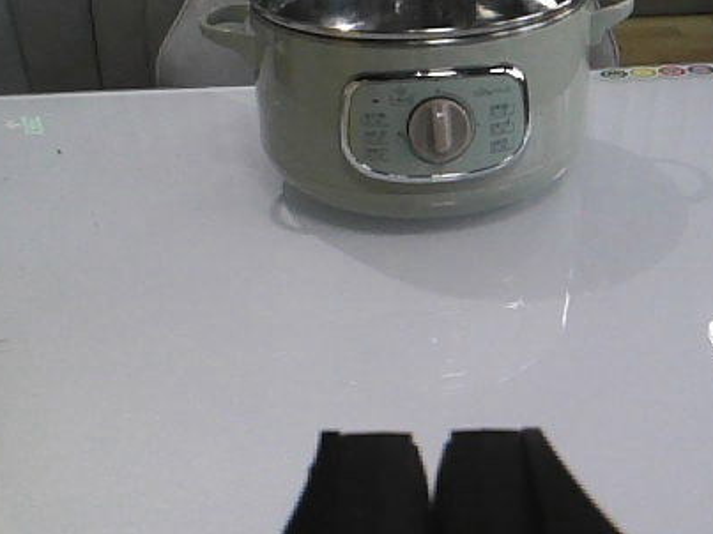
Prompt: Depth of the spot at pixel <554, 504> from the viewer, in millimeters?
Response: 97 mm

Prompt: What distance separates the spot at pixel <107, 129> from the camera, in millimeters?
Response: 792 mm

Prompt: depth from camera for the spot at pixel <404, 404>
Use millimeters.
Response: 453 mm

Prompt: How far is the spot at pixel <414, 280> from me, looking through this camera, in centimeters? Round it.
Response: 55 cm

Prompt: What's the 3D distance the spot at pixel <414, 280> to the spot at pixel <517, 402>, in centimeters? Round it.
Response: 14 cm

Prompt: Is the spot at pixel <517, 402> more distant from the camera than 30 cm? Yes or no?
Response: Yes

